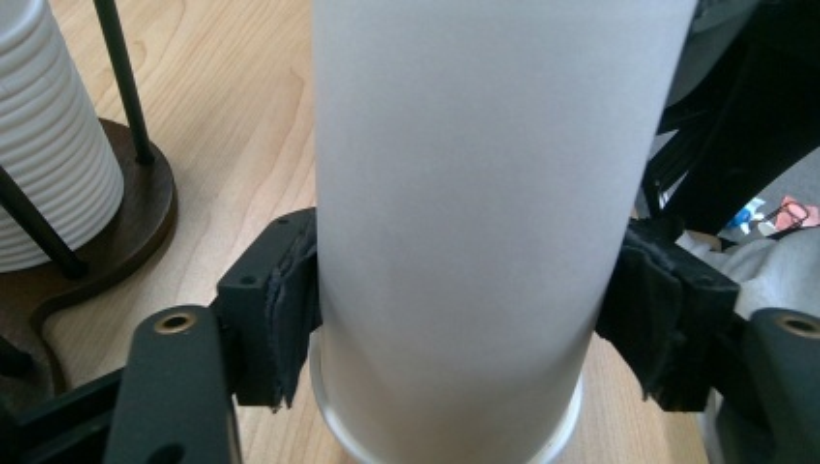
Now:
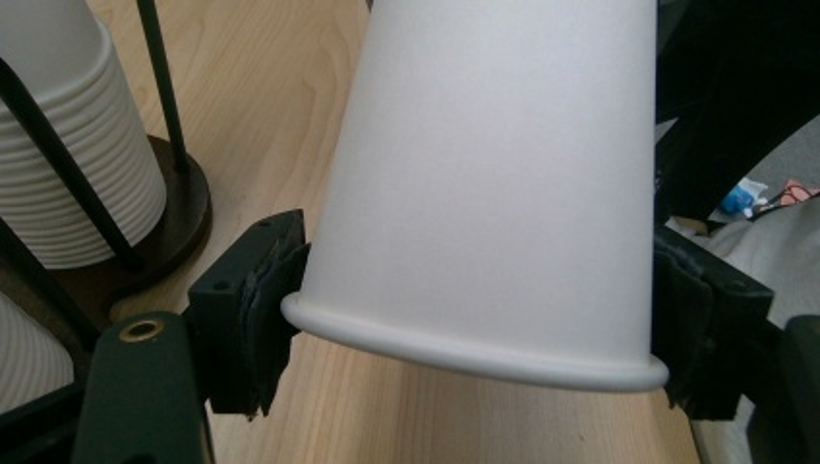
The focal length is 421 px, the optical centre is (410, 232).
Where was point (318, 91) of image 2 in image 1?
[307, 82]
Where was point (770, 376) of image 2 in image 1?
on the gripper
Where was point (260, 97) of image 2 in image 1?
[242, 85]
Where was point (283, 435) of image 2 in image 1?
out of view
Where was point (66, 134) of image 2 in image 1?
out of view
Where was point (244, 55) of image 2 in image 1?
[228, 39]
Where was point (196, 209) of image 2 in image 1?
[157, 207]
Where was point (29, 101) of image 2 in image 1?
out of view
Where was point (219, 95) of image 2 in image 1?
[197, 81]
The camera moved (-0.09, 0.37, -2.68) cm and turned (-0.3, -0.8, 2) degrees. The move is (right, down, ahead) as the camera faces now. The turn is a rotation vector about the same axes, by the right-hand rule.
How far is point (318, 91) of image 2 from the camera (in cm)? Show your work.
Same point in image 1: (307, 82)
Lens distortion: small
With the camera's turn undone = (307, 82) rotated by (0.3, 0.8, -2) degrees = (308, 84)
Disparity in x = 308 - 318 = -10 px
Pixels from centre = 308 - 410 = -102 px
Depth = (focal length * move right - pixels from centre * move ahead) / disparity = (421 * (-0.09) - (-102) * (-2.68)) / (-10) = (-37.89 - 273.36) / (-10) = -311.25 / (-10) = 31.1 cm
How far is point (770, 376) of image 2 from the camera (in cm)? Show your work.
Same point in image 1: it moves with the camera, so can't triangulate
Depth by eye: about 6.7 cm
